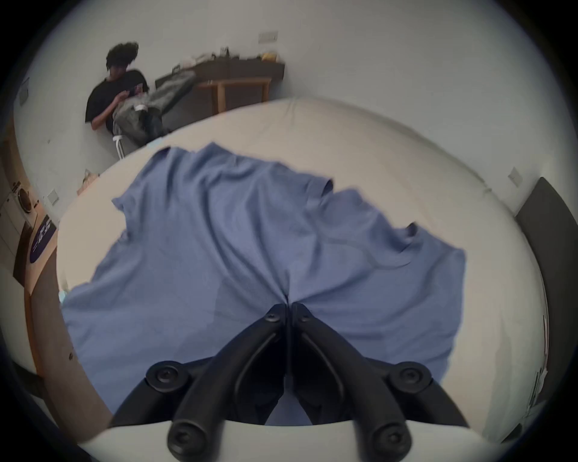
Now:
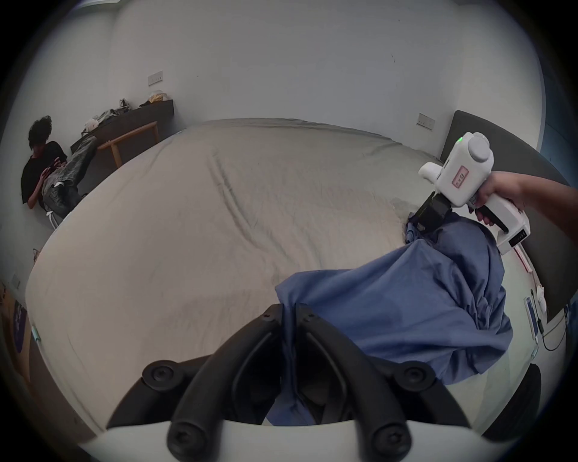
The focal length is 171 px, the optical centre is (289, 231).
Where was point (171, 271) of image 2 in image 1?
[411, 280]
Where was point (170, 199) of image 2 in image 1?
[362, 181]
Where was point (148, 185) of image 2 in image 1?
[310, 146]
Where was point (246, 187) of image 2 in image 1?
[429, 202]
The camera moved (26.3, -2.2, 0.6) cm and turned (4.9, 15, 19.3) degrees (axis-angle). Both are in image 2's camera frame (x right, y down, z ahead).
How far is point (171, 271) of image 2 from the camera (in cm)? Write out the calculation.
Match in image 1: (411, 280)
Lens distortion: too large to triangulate
Depth ~ 18.5 cm
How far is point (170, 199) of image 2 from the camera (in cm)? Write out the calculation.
Match in image 1: (362, 181)
Lens distortion: too large to triangulate
Depth ~ 29.2 cm
